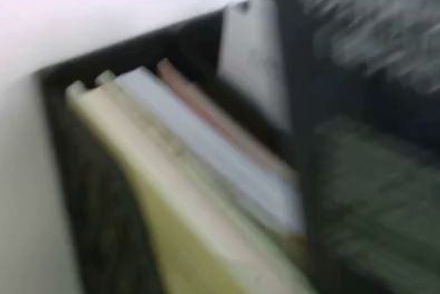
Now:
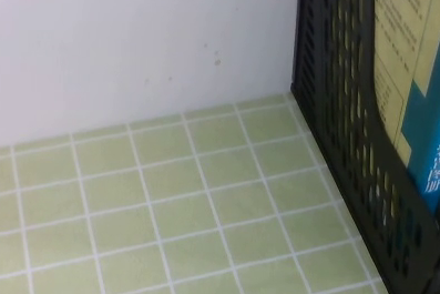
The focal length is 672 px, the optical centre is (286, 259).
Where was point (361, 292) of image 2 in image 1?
out of view
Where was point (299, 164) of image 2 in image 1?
out of view
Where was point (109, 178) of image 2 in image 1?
out of view
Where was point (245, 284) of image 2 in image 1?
out of view
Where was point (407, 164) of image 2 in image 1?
out of view
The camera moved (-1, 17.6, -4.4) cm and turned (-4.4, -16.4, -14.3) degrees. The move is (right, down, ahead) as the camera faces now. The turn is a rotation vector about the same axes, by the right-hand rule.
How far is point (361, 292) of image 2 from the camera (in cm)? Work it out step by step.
In image 1: out of view, so can't triangulate
Depth by eye ≈ 51.7 cm
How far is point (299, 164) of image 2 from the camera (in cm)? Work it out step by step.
In image 1: out of view, so can't triangulate
Depth by eye ≈ 59.6 cm
